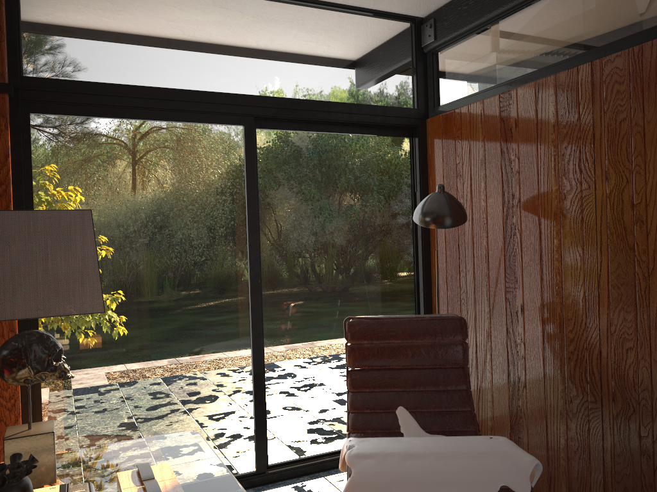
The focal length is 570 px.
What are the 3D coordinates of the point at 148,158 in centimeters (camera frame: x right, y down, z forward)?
(-86, -42, 273)

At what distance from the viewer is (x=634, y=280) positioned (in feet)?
7.30

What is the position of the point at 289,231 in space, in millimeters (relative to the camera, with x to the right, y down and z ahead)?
(-211, -78, 3094)

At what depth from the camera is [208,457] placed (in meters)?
1.67

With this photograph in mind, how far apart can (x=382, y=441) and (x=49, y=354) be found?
1118 mm

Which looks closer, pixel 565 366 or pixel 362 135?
pixel 565 366

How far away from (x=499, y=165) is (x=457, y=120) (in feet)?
1.42

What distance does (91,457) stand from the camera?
171 centimetres

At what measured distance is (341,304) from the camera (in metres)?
3.23

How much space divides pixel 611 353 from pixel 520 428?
27.4 inches

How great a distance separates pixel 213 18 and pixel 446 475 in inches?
93.0

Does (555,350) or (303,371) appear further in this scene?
(303,371)

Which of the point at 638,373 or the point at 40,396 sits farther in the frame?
the point at 40,396

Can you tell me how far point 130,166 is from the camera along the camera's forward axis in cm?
270

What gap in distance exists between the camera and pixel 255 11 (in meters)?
2.97

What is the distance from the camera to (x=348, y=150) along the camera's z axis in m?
3.26

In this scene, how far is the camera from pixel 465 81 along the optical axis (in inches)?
123

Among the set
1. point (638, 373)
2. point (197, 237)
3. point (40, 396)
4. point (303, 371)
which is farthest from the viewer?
point (303, 371)

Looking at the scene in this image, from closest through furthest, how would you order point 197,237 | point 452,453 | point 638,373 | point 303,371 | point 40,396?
1. point 452,453
2. point 638,373
3. point 40,396
4. point 197,237
5. point 303,371

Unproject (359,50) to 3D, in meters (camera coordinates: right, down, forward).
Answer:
(0.18, -1.11, 3.24)

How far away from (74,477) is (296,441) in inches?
66.2

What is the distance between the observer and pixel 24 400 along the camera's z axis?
248 cm

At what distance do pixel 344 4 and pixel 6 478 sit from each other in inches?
111
